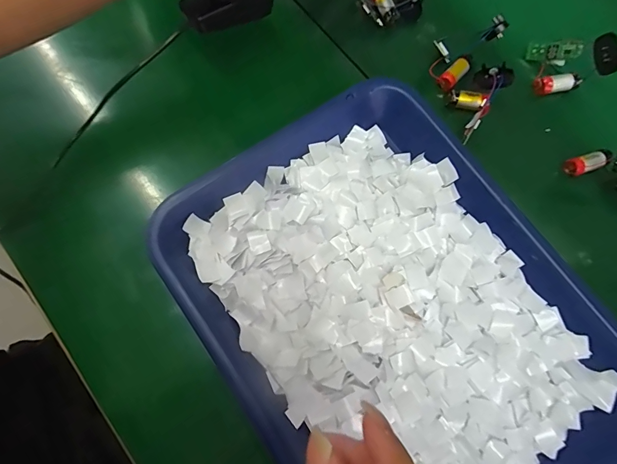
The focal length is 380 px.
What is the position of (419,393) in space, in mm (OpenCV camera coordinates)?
(79, 115, 268)

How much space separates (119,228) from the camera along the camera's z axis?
0.319 meters

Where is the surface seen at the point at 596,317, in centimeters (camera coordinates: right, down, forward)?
(21.3, 6.3, 27.7)

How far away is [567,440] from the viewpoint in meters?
0.275

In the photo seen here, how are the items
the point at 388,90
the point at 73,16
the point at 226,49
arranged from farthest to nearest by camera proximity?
the point at 226,49 > the point at 388,90 > the point at 73,16

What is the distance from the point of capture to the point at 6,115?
0.330 m

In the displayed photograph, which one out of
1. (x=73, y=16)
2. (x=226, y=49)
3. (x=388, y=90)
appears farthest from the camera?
(x=226, y=49)

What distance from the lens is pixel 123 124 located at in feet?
1.358

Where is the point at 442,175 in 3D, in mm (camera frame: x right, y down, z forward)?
(112, -47, 315)

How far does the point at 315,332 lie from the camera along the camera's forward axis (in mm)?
281

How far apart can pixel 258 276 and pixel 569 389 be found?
0.811ft

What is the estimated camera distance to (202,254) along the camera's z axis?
28.3cm

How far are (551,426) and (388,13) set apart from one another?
377 mm

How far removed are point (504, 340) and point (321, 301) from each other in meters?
0.144

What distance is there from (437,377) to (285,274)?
0.440ft

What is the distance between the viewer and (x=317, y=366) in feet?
0.892

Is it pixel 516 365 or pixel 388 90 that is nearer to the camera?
pixel 516 365

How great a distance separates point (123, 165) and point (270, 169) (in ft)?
0.751

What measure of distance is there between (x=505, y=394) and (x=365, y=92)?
0.850ft

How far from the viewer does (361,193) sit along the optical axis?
12.06 inches

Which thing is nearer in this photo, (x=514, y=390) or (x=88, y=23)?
(x=514, y=390)

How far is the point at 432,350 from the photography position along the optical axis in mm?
279
